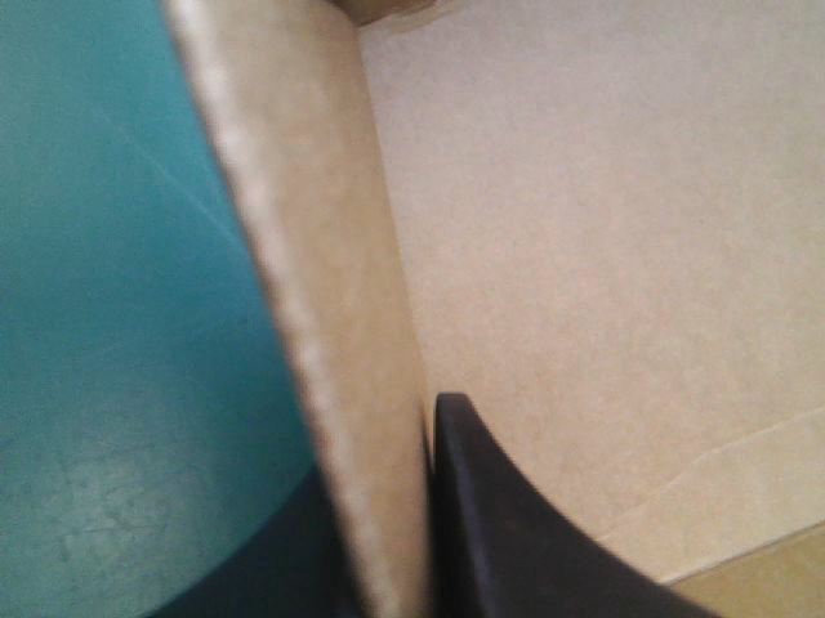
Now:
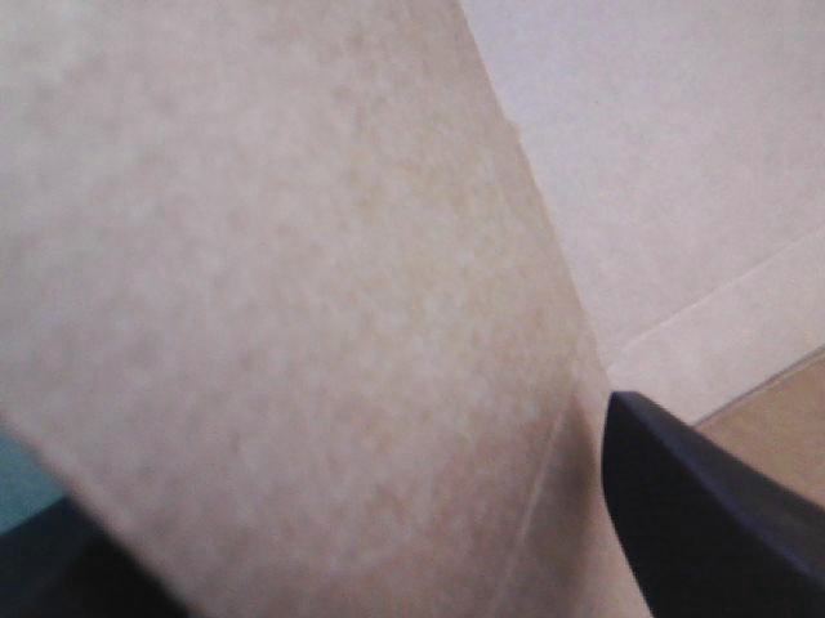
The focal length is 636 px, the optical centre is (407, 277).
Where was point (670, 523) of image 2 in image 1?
on the gripper
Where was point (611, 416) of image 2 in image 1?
on the gripper
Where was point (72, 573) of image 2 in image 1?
on the gripper
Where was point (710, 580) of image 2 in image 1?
on the gripper
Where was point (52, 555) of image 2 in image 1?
on the gripper
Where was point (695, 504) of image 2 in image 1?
on the gripper
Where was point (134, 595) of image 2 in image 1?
on the gripper
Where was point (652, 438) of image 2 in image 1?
on the gripper
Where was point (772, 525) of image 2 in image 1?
on the gripper
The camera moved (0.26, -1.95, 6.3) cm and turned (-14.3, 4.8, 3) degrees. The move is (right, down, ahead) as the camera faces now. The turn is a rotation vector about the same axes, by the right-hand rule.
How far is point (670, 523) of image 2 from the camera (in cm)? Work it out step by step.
Match in image 1: it moves with the camera, so can't triangulate
Estimated depth ≈ 9.4 cm
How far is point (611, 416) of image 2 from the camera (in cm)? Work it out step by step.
Match in image 1: it moves with the camera, so can't triangulate
Estimated depth ≈ 11.5 cm
